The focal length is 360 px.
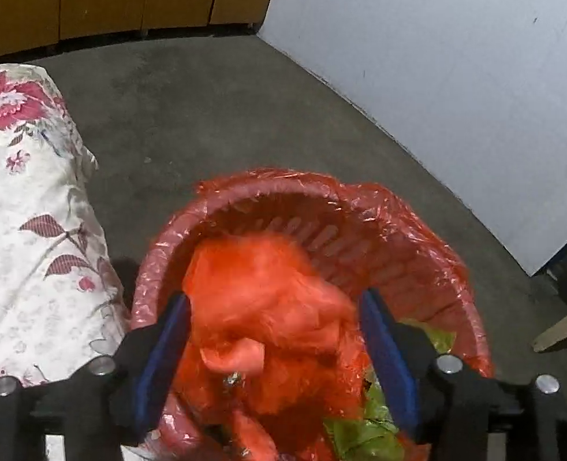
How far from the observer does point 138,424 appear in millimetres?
63

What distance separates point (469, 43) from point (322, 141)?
71.5 centimetres

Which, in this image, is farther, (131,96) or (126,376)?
(131,96)

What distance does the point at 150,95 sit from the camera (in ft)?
4.022

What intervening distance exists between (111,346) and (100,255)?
0.081m

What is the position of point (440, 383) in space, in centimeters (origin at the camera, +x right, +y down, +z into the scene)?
(3.7, 3.7, 7.3)

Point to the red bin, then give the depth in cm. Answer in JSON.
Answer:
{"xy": [325, 237], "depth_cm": 35.8}

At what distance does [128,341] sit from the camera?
88 millimetres

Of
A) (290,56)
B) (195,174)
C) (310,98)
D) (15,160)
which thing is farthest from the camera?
(290,56)

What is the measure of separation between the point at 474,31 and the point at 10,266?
1463 mm

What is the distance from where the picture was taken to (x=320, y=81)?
1715 millimetres

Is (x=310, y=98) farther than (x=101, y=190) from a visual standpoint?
Yes

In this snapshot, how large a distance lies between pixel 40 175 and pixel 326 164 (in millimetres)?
1087

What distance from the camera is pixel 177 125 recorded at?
3.784 feet

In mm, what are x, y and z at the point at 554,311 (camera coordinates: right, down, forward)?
(1096, 346, 1100)

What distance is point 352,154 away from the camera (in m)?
1.338

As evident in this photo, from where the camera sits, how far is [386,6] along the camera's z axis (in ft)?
4.164

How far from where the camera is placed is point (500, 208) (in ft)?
4.018
